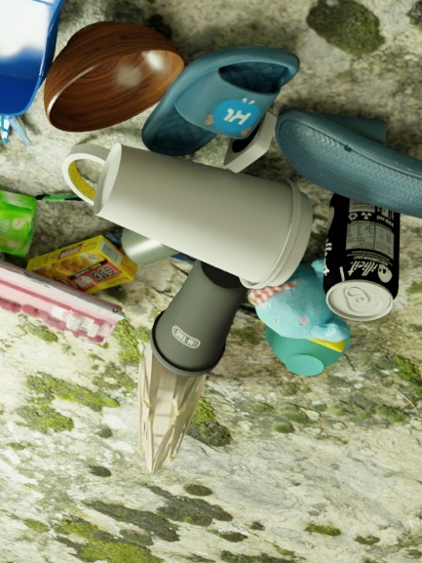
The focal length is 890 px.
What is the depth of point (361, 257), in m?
0.953
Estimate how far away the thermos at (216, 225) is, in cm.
98.9
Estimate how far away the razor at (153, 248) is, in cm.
116.7
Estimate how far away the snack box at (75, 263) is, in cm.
121.7
